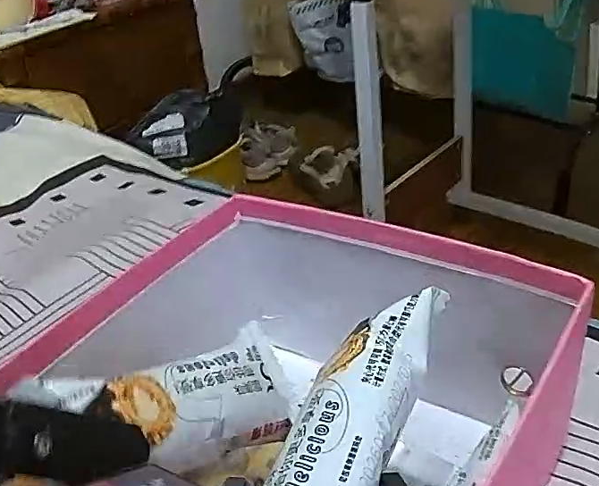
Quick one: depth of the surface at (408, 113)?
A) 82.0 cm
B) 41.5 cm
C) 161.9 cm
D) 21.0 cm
C
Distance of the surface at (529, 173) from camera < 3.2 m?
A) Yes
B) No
A
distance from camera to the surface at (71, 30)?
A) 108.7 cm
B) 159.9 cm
A
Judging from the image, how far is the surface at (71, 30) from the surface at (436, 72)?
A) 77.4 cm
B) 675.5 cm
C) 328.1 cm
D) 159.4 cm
A
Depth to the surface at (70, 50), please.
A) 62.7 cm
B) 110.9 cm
B
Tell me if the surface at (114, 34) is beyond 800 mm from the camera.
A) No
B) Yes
B
